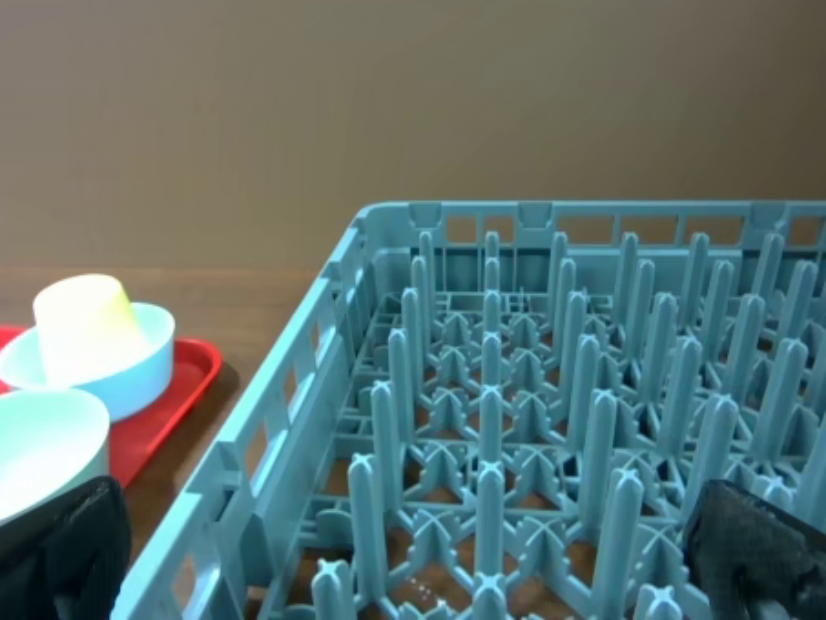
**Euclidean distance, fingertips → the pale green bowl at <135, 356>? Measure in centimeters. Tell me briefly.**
Approximately 37.4 cm.

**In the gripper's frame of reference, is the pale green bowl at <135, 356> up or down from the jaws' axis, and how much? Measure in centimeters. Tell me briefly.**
You'd move 14.4 cm down.

